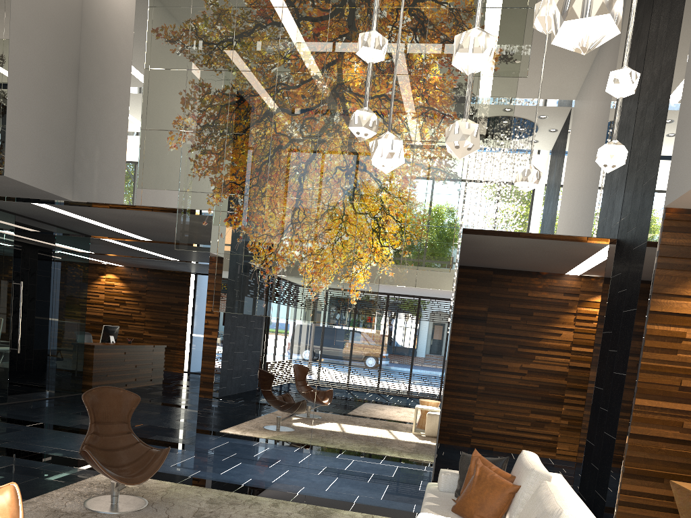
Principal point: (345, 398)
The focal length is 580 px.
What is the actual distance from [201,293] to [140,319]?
6.25 ft

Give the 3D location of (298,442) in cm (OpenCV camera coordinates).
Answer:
(-54, 51, 667)

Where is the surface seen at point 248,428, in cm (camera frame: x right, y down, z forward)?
(-113, 35, 677)

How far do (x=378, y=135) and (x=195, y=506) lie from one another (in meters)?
3.68

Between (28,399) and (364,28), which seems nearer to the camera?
(364,28)

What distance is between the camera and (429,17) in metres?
5.12

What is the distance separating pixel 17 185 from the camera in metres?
6.37

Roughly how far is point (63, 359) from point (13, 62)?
505 centimetres

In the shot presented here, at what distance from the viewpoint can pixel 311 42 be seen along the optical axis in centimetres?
534

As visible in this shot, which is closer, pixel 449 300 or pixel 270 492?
pixel 270 492

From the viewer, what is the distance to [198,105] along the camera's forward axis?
5597 millimetres

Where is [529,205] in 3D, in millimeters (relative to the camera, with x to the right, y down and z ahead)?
(1886, -1984, 5968)

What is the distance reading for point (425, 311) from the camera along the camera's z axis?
20.6ft

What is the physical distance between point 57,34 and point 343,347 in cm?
465

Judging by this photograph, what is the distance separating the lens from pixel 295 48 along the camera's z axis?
17.6 ft

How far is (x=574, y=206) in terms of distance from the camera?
19.3 ft

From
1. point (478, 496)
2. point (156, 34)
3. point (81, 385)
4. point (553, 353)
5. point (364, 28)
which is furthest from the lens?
point (81, 385)

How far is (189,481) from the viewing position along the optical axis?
18.5 ft

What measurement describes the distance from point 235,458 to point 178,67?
4080 mm

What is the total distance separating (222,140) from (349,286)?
6.16 ft

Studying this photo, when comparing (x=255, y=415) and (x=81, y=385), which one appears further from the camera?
(x=81, y=385)

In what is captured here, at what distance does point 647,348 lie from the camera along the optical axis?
4.61m

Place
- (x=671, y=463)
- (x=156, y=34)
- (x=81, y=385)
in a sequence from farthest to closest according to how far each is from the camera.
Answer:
(x=81, y=385) → (x=156, y=34) → (x=671, y=463)
